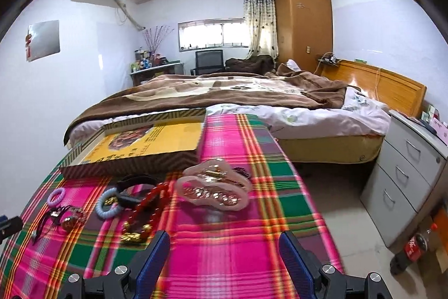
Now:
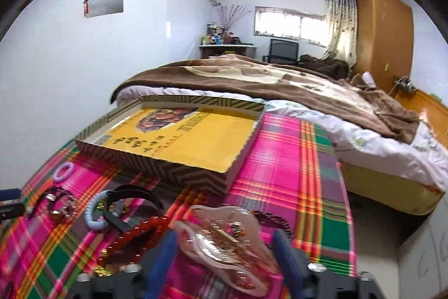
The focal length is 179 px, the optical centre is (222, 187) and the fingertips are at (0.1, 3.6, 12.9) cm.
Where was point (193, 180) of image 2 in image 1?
[174, 163]
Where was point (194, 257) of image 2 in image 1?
[195, 201]
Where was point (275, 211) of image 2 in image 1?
[234, 166]
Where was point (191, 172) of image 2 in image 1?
[172, 157]
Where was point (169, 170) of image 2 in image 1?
[155, 162]
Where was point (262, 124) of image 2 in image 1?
[207, 123]
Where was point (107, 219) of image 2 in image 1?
[121, 201]
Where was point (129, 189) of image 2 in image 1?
[132, 178]
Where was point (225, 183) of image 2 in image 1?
[196, 157]
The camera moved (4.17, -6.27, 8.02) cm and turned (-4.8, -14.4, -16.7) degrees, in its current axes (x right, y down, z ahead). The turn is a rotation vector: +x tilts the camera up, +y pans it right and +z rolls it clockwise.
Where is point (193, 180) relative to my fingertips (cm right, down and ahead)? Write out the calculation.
Match in image 1: (174, 163)
Lens distortion: small
With the camera's turn undone = (174, 163) rotated by (4.8, 14.4, 16.7) degrees = (230, 142)
Parallax in y = 142 - 180 = -38 px
Pixels from centre = 142 - 187 = -45 px
Depth = (focal length × move down - pixels from centre × move ahead) / parallax = (179 × (-6.27) - (-45) × 8.02) / (-38) = (-1122.33 - (-360.9)) / (-38) = -761.43 / (-38) = 20.0 cm
Right of the camera = (x - centre x) × depth / focal length = (193 - 222) × 20.0 / 179 = -3.2 cm
Down from the camera = (y - centre y) × depth / focal length = (180 - 187) × 20.0 / 179 = -0.8 cm
Offset = (right, down, depth) - fingertips = (-3.2, -0.8, 20.0) - (0.1, 3.6, 12.9) = (-3.3, -4.4, 7.1) cm
Would the fingertips close on that exact spot? no
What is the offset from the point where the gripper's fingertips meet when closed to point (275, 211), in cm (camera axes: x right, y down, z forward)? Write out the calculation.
Match in image 1: (234, 166)
Lens distortion: small
With the camera's turn undone = (234, 166) rotated by (4.8, 14.4, 16.7) degrees = (289, 161)
Parallax in y = 161 - 211 = -50 px
Pixels from centre = 161 - 187 = -26 px
Depth = (focal length × move down - pixels from centre × move ahead) / parallax = (179 × (-6.27) - (-26) × 8.02) / (-50) = (-1122.33 - (-208.52)) / (-50) = -913.81 / (-50) = 18.3 cm
Right of the camera ≈ 5.6 cm
Down from the camera ≈ 2.6 cm
Offset = (right, down, depth) - fingertips = (5.6, 2.6, 18.3) - (0.1, 3.6, 12.9) = (5.5, -1.0, 5.4) cm
Would the fingertips close on that exact spot? no
